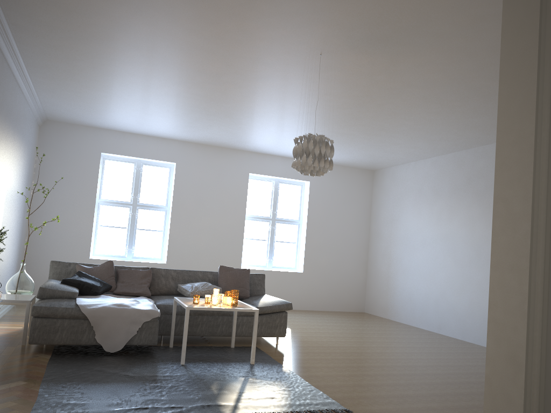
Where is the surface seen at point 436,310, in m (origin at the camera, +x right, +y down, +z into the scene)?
(2.49, 1.49, 7.38)

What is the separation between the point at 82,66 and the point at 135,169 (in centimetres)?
325

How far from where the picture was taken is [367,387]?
154 inches

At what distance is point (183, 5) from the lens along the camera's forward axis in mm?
3481

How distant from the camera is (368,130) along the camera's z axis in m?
6.52

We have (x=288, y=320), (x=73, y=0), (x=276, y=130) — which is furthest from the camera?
(x=288, y=320)

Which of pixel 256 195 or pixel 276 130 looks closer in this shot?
pixel 276 130

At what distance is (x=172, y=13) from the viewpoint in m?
3.62

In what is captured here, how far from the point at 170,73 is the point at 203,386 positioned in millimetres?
3110

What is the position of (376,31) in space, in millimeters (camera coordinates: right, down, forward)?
(776, -1394, 3653)

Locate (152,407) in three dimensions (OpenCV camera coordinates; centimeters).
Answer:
(-78, 122, 301)

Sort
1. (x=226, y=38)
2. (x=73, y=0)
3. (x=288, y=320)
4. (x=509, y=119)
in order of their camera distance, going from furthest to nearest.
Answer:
1. (x=288, y=320)
2. (x=226, y=38)
3. (x=73, y=0)
4. (x=509, y=119)

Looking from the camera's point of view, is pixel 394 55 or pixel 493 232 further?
pixel 394 55

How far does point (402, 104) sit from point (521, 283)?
4.22 meters

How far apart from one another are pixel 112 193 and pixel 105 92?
259 centimetres

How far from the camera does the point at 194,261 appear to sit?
26.8 feet

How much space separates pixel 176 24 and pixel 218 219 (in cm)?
482

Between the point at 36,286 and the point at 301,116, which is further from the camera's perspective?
the point at 36,286

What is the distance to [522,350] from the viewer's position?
4.44 feet

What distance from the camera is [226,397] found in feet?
11.0

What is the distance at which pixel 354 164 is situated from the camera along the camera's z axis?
9.02m

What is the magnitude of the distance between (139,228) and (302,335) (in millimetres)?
3559

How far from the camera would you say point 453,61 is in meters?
4.06
